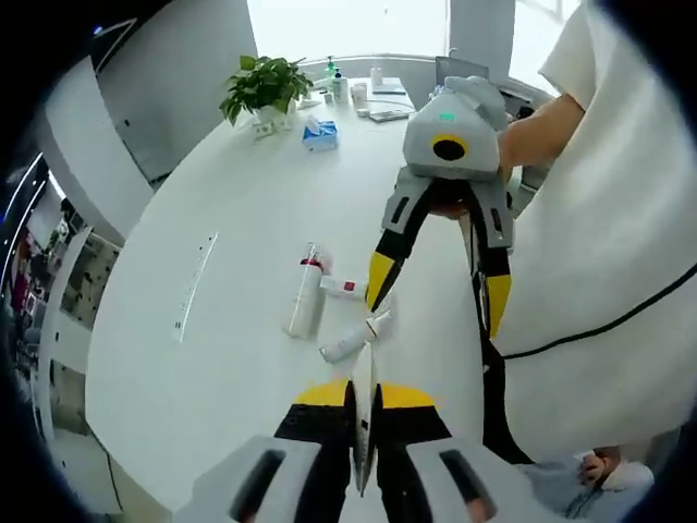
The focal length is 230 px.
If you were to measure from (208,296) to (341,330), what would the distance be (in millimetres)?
293

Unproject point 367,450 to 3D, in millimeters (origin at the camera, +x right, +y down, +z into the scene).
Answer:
(4, 72, 75)

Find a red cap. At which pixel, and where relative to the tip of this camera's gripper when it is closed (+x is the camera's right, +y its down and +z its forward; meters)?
(313, 263), offset (-0.074, -0.073, 0.257)

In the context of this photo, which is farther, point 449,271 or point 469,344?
point 449,271

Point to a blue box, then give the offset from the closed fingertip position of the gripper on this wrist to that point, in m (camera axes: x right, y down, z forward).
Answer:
[319,134], offset (-0.116, -0.479, 0.469)

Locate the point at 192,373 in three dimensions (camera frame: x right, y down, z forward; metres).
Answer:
(-0.318, 0.184, 0.324)

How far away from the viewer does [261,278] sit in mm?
415

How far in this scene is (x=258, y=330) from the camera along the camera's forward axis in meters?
0.363

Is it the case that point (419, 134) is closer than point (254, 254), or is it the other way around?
point (419, 134)

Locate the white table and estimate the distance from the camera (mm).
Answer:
(218, 185), 607 mm

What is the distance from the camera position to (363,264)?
1.356ft

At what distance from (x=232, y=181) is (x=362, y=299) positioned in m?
0.582

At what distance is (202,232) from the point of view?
19.77 inches

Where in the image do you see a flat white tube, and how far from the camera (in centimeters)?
(363, 420), 8.2 centimeters

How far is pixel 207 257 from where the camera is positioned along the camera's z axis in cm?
45.6

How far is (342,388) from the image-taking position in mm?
93

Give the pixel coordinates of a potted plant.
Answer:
(265, 85)

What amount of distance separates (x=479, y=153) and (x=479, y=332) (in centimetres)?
29.4

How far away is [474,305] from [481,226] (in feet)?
0.770

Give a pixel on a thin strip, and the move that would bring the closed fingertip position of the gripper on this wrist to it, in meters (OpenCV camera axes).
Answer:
(194, 286), offset (-0.367, -0.029, 0.296)

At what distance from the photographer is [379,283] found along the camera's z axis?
18.8 centimetres

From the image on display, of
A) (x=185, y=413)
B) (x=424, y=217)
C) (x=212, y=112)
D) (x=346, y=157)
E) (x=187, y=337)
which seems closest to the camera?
(x=424, y=217)

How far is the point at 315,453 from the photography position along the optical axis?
0.158ft
